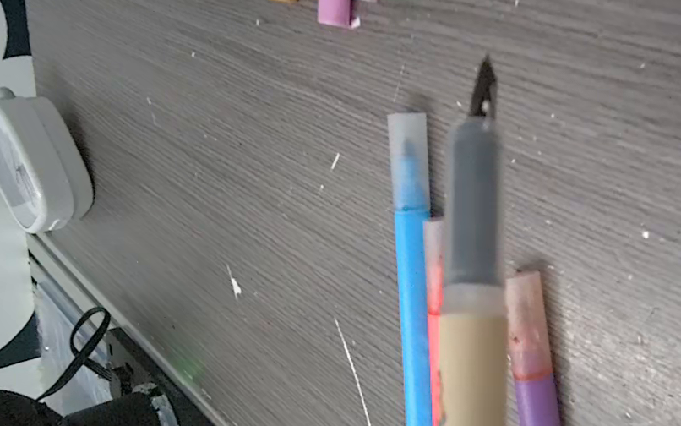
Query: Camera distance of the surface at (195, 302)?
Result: 41.9 cm.
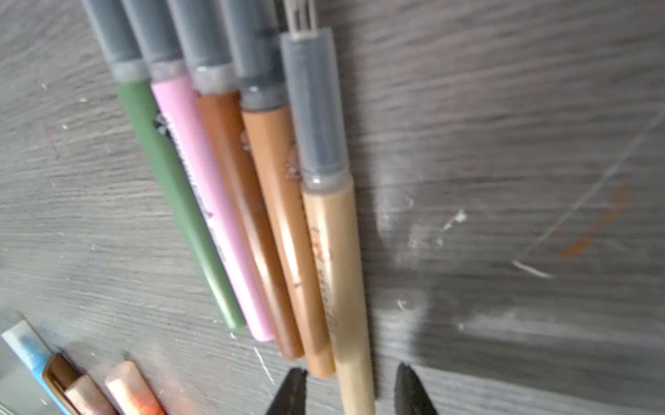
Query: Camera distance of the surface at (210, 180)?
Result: 9.3 cm.
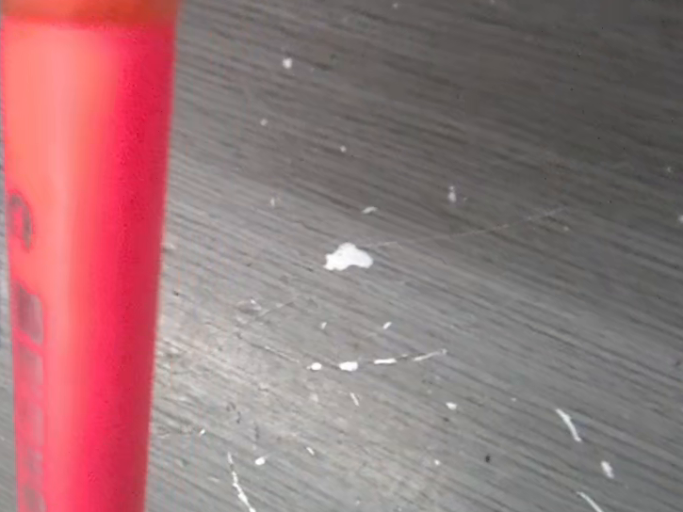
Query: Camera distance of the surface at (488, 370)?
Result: 18.8 cm.
